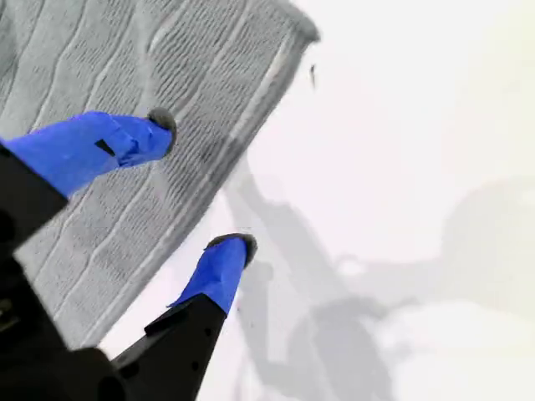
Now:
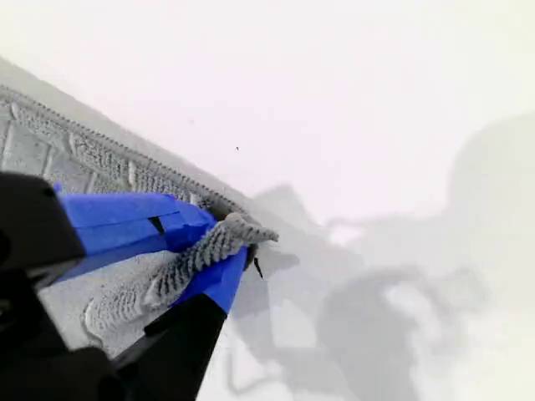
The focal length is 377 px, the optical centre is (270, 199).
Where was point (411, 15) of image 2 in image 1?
out of view
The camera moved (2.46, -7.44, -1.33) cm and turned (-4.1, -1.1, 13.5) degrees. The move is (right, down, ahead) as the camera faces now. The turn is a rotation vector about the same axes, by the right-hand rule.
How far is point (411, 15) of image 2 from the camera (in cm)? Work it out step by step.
Match in image 1: out of view, so can't triangulate
Depth by eye ≈ 13.8 cm
